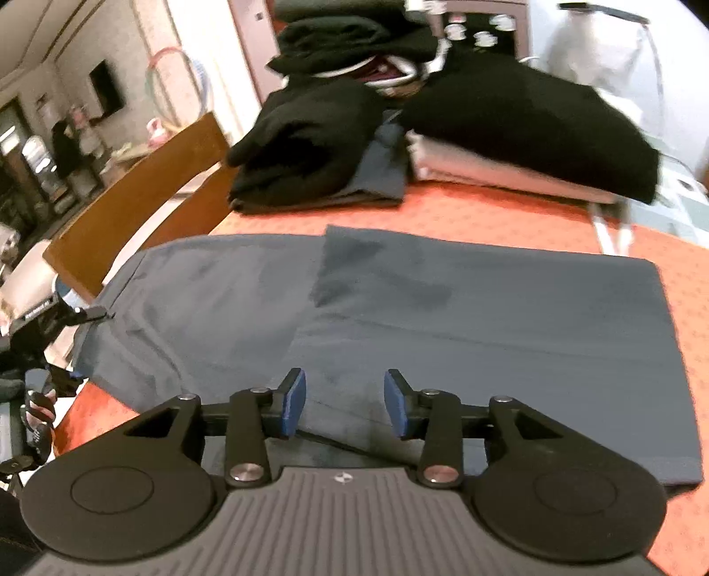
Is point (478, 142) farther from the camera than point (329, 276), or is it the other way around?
Point (478, 142).

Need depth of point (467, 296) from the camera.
10.0 inches.

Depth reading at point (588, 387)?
7.2 inches.

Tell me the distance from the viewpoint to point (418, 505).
1.9 inches.

